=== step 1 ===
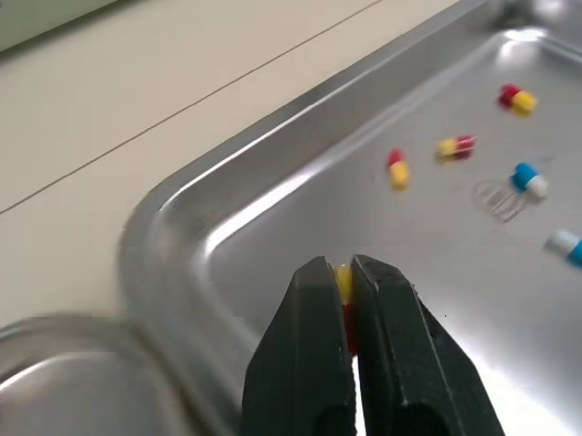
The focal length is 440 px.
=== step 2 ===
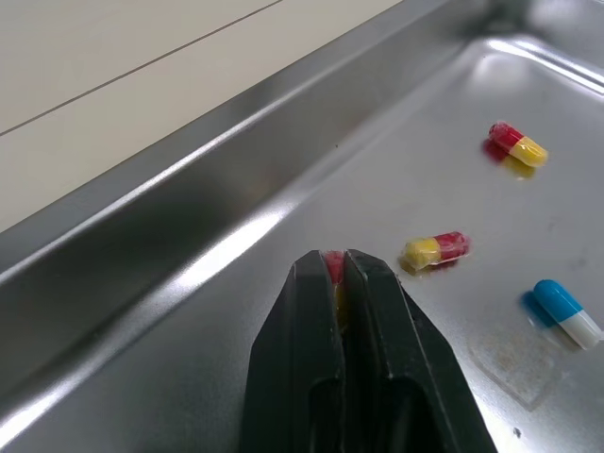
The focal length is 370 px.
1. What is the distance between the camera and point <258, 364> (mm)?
66
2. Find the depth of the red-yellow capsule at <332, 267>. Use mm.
95
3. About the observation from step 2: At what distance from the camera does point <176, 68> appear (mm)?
147
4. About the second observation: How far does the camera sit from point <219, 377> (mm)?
87
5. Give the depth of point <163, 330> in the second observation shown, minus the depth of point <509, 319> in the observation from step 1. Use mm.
-70
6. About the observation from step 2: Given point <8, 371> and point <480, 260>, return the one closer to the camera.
point <8, 371>
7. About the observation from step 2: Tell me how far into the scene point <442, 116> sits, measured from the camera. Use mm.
145
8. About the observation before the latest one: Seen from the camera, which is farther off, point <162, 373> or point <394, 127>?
point <394, 127>
